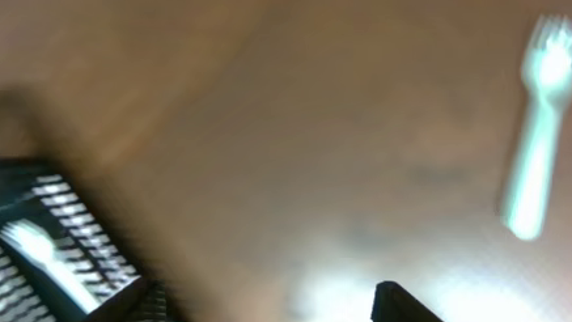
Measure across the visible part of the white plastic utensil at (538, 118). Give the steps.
Actual span ~ 16.6 cm
Edge pixels: (511, 229), (564, 17)
Span in the image = sqrt((564 - 511)**2 + (229 - 17)**2) = 219 px
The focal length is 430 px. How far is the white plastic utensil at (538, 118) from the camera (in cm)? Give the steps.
Depth = focal length * actual span / span in the image = 430 * 16.6 / 219 = 32.6 cm
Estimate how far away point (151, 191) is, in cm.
39.8
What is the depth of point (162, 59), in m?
0.377
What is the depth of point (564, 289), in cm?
33.8
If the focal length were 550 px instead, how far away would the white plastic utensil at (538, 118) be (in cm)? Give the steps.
Depth = focal length * actual span / span in the image = 550 * 16.6 / 219 = 41.7 cm
